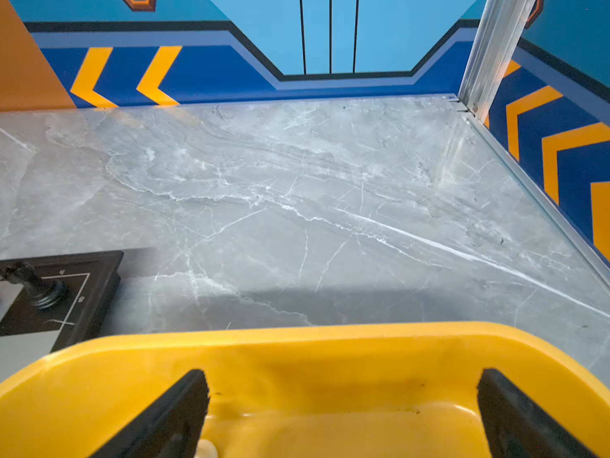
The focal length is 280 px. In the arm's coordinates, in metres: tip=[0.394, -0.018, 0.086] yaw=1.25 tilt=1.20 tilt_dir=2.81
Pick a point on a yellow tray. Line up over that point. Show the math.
Yellow tray: at (340, 340)
Spot straight below the gripper: (334, 423)
Offset right in the image ≈ 0.001 m
Offset up in the image ≈ 0.019 m
Image right, in the arm's axes = (cos(yaw), sin(yaw)) = (cos(1.25), sin(1.25)) = (0.315, 0.949)
Image up, in the arm's axes = (-sin(yaw), cos(yaw)) = (-0.949, 0.315)
Move = offset right × image right + offset up × image up = 0.001 × (0.315, 0.949) + 0.019 × (-0.949, 0.315) = (-0.018, 0.007) m
New position = tip + move = (0.394, -0.018) + (-0.018, 0.007) = (0.376, -0.011) m
Length of the move = √((-0.018)² + 0.007²) = 0.019 m
Lined up before the move (within 0.02 m)? 0.019 < 0.02, so yes
